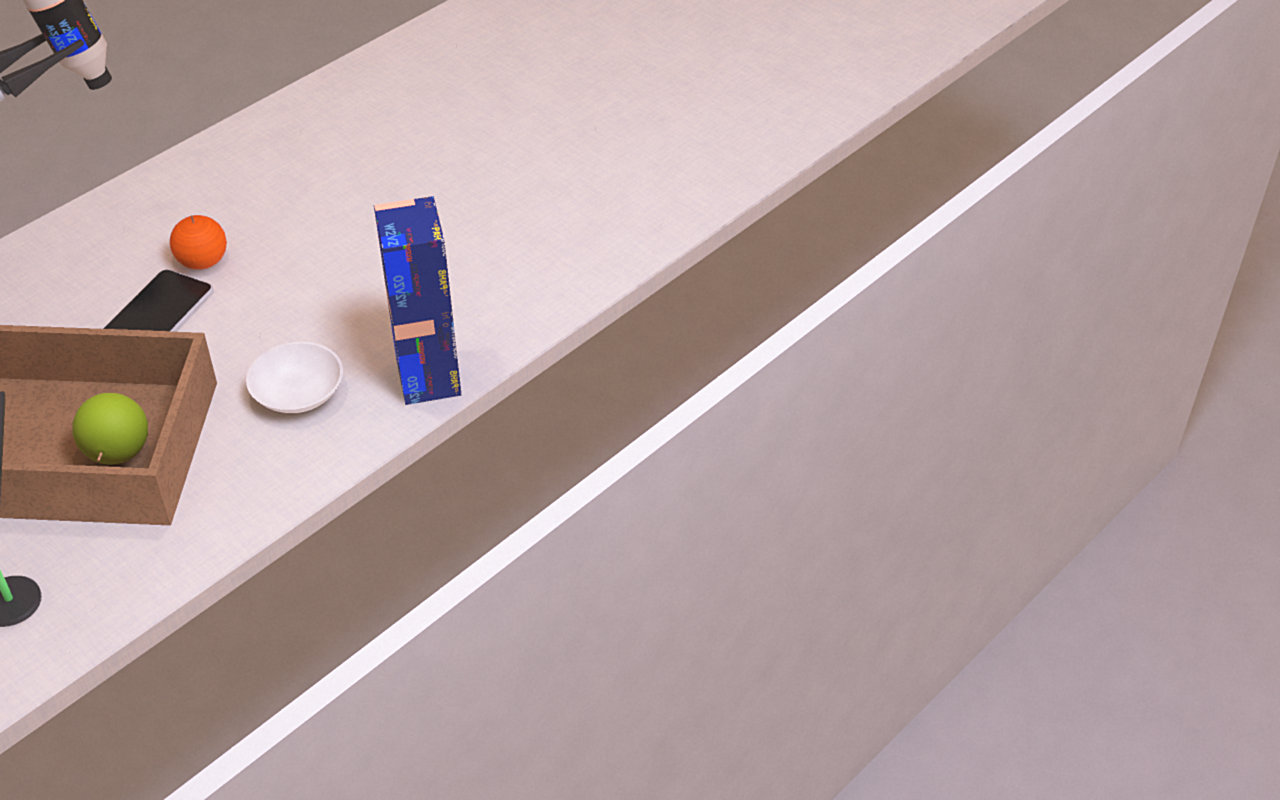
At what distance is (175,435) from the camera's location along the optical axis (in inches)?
66.41

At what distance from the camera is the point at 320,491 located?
5.627 feet

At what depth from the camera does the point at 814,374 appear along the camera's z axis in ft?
5.137

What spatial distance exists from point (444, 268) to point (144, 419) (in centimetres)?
34.7

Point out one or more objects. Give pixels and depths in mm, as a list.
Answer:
- box (419, 298): 1697 mm
- bowl (294, 377): 1823 mm

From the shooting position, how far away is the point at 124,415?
169.6 cm

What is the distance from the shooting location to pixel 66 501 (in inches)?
65.60

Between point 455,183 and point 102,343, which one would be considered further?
point 455,183

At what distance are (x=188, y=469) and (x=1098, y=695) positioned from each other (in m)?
1.360

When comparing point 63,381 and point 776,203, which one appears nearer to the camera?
point 63,381

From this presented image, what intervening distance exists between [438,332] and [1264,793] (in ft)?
4.429

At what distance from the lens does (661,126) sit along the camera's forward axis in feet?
7.018

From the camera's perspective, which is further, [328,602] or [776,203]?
[328,602]

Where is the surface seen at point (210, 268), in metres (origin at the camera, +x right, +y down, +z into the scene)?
(-0.496, -0.152, 1.952)

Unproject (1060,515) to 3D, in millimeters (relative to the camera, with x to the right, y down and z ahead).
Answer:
(602, 165, 2417)

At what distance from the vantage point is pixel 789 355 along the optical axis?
4.944 feet

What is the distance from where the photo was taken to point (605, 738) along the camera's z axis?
1.638 metres

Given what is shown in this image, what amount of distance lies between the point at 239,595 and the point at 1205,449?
1.553 m
